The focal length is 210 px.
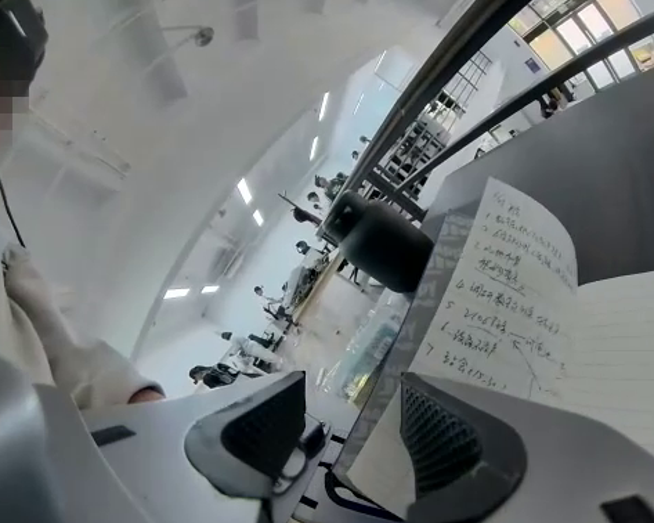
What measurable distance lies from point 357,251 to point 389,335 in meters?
0.153

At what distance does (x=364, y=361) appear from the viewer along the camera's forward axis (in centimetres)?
31.9

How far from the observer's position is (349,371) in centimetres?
32.1

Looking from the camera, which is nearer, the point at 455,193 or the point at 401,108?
the point at 455,193

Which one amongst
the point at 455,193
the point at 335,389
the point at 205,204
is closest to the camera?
the point at 335,389

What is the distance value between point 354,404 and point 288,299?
6.135ft

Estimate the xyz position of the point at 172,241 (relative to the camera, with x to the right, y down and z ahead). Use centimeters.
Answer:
(-179.7, -24.8, 218.3)

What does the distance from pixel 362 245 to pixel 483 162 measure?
390mm

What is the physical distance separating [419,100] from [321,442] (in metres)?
0.767

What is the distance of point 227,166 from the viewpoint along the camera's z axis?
2.392m

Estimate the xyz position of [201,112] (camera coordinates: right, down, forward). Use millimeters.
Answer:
(-1645, -1898, 2217)

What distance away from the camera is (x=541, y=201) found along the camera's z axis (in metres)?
0.199

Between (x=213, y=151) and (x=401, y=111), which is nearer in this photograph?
(x=401, y=111)

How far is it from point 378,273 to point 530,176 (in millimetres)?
318

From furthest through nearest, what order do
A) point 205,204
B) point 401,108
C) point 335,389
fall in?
point 205,204 → point 401,108 → point 335,389

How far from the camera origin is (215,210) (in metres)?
2.403

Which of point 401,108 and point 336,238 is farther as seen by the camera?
point 401,108

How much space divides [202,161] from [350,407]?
2.938 meters

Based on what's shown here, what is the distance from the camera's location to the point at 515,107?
1.087 ft

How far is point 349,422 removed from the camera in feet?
1.003

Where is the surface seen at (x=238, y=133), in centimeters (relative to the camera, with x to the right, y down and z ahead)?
(-116.2, -164.0, 242.2)

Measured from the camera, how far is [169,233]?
2.182 metres

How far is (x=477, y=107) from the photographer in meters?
3.087
